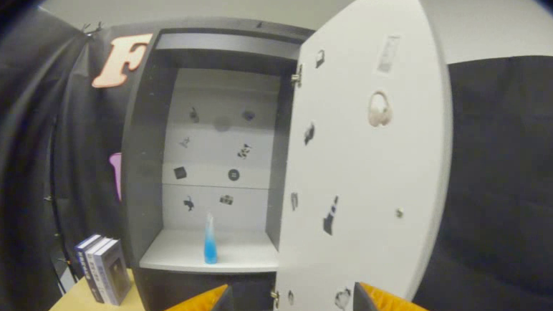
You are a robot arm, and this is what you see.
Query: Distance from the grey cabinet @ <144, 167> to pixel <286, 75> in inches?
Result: approx. 21.3in
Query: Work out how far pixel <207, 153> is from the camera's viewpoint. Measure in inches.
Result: approx. 29.4in
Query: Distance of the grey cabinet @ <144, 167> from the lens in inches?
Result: approx. 21.0in
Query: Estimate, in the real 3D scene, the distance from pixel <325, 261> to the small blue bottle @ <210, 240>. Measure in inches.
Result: approx. 11.8in
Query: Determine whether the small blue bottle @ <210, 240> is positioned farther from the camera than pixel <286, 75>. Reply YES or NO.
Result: NO
